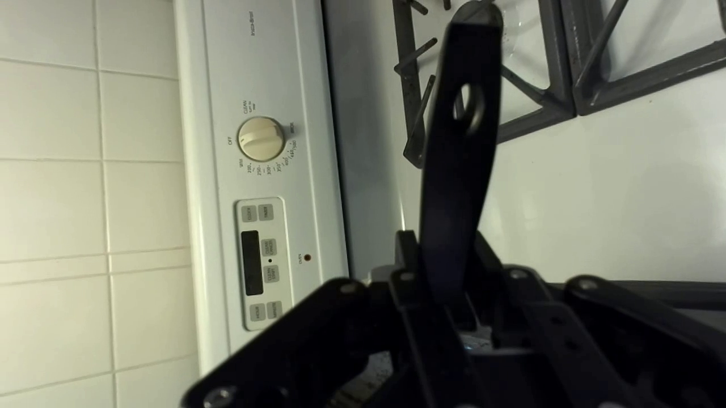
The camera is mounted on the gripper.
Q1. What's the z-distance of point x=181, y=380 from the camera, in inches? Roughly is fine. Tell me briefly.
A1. The estimated depth of point x=181, y=380 from the camera is 22 inches.

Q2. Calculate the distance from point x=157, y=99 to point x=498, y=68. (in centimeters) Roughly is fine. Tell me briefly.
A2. Between point x=157, y=99 and point x=498, y=68, the distance is 60 centimeters.

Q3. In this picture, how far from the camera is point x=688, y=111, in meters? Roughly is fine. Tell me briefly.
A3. Point x=688, y=111 lies at roughly 0.30 meters from the camera.

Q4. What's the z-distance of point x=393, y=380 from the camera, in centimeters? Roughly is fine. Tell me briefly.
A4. Point x=393, y=380 appears at a camera distance of 9 centimeters.

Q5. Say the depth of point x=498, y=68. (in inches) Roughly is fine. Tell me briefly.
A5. In camera coordinates, point x=498, y=68 has a depth of 4 inches.

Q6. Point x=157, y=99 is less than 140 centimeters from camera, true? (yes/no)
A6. yes

